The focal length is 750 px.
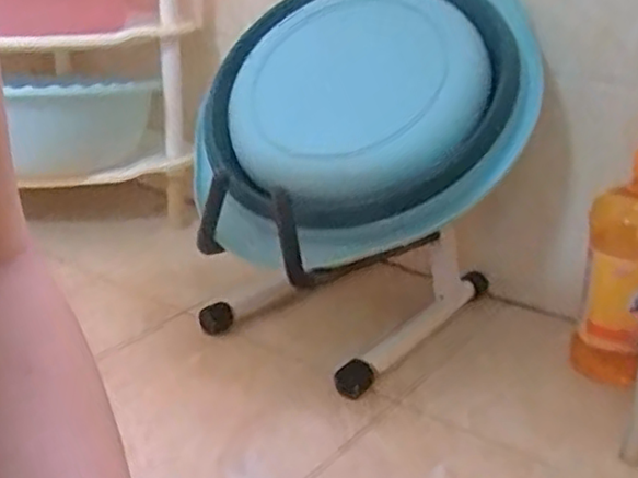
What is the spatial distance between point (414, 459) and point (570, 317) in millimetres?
308

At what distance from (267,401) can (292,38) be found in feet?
1.263

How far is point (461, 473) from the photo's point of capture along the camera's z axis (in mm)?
650

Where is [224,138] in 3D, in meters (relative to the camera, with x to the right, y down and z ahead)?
(-0.102, -0.109, 0.808)

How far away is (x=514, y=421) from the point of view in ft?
2.422

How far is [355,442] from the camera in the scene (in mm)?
694

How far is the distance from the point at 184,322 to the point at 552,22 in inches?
20.83

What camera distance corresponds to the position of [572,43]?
795 millimetres

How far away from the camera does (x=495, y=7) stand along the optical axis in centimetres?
78.8

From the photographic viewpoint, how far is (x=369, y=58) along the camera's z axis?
77.7 cm

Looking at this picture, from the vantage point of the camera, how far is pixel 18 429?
27.4 centimetres

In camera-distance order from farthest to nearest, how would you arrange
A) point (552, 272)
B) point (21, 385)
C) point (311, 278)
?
point (552, 272) → point (311, 278) → point (21, 385)

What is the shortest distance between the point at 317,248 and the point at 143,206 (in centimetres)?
72.1

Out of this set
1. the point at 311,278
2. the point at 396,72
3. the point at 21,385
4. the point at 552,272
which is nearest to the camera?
the point at 21,385

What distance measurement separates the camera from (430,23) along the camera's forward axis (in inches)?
30.07

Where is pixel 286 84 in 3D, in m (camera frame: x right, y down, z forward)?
(-0.035, -0.165, 0.799)

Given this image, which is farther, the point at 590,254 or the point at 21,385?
the point at 590,254

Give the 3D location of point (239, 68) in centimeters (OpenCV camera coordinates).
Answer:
(-8.9, -19.0, 82.9)

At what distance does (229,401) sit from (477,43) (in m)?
0.438

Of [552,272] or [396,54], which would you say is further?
[552,272]

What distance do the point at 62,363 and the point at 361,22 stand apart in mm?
590

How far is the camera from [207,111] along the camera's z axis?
82.8cm
